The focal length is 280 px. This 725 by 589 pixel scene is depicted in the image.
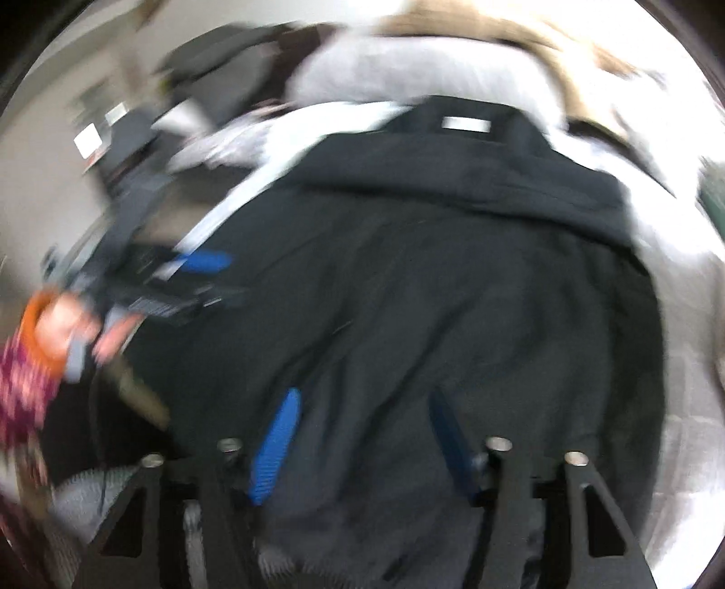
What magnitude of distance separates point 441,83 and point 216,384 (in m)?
0.706

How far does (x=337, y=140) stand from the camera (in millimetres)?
451

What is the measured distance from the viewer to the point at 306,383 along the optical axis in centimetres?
21.7

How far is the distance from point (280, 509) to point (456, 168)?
1.404ft

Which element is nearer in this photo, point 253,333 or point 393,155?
point 253,333

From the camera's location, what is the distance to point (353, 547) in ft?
0.484

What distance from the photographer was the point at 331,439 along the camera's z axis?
0.191 meters

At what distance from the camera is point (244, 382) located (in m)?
0.226

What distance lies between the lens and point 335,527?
157 mm

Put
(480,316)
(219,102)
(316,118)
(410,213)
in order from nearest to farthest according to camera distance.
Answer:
1. (480,316)
2. (410,213)
3. (316,118)
4. (219,102)

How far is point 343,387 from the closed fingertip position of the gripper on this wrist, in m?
0.086

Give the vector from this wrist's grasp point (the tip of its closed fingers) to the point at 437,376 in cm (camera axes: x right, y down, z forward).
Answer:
(5.8, 1.0, 7.9)

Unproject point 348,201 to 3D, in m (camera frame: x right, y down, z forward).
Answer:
(-0.018, -0.154, 0.352)

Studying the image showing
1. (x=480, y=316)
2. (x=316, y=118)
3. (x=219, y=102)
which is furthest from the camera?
(x=219, y=102)

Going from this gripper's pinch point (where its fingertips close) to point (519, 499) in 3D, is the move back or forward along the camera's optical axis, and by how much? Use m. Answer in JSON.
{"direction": "back", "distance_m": 0.079}

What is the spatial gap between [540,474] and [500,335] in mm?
168

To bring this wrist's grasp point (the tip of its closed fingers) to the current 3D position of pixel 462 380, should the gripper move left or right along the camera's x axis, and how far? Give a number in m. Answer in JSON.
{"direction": "right", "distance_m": 0.077}

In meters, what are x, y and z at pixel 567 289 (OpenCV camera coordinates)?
(0.202, -0.026, 0.220)

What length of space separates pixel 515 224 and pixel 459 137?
0.694 ft

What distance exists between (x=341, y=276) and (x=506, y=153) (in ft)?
1.108

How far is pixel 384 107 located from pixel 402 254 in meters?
0.508

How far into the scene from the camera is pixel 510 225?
0.920 feet

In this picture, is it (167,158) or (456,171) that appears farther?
(167,158)

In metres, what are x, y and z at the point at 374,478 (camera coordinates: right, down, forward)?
(0.009, 0.116, 0.176)

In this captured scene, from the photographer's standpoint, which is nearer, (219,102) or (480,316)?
(480,316)

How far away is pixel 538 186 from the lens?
0.294 m

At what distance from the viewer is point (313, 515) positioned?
162 millimetres
